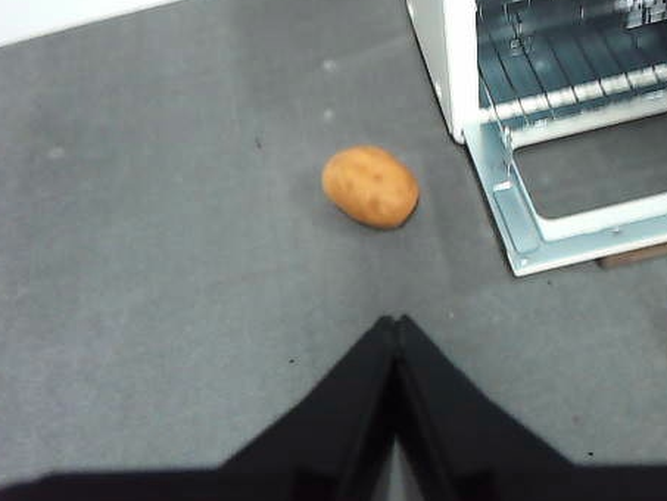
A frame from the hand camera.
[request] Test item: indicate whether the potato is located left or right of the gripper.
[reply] left
